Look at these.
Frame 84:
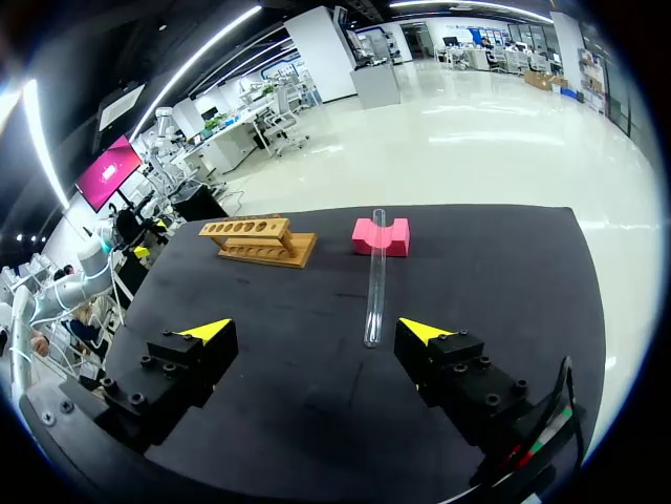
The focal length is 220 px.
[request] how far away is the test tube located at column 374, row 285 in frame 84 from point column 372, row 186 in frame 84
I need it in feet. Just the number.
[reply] 5.4
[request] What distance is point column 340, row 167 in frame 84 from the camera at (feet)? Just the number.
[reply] 7.2
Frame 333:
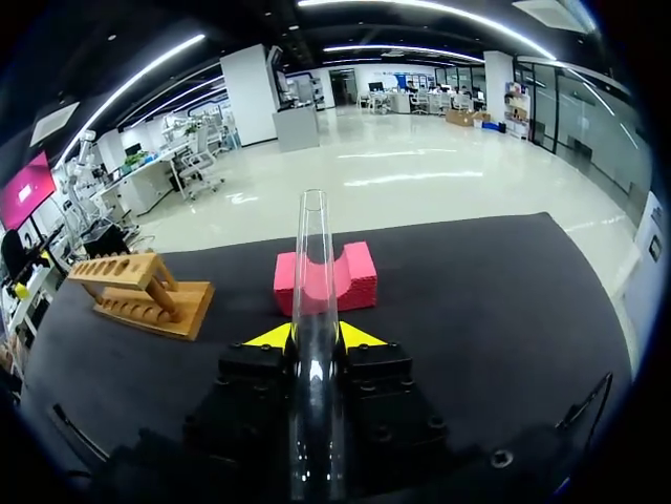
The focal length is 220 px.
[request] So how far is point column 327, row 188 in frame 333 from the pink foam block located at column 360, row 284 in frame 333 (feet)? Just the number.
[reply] 7.0
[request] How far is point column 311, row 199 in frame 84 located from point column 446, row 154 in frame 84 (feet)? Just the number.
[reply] 4.5
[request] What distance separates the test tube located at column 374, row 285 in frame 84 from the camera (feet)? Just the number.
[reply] 1.0
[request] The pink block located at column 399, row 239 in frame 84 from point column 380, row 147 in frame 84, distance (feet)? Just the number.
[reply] 7.4
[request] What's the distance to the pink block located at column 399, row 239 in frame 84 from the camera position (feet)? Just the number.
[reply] 0.9
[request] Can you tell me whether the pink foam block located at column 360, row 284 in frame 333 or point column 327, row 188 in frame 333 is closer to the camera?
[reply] pink foam block located at column 360, row 284 in frame 333
